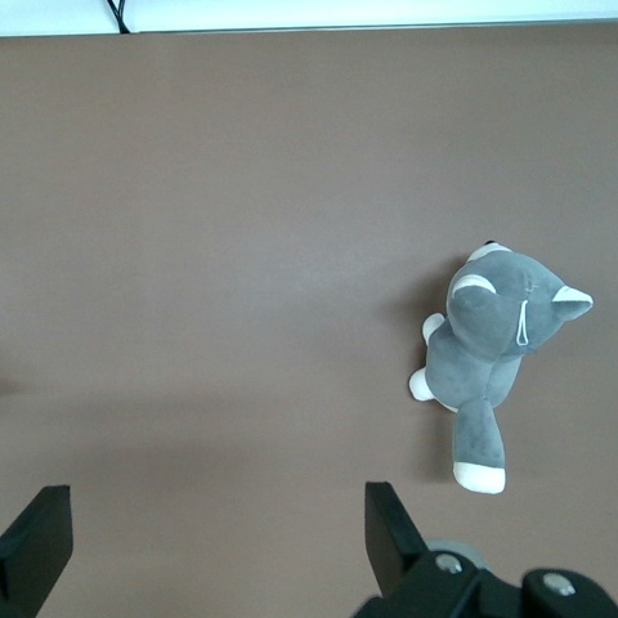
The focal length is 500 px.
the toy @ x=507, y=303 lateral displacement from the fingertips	26.9 cm right
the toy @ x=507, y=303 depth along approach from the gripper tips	33.3 cm
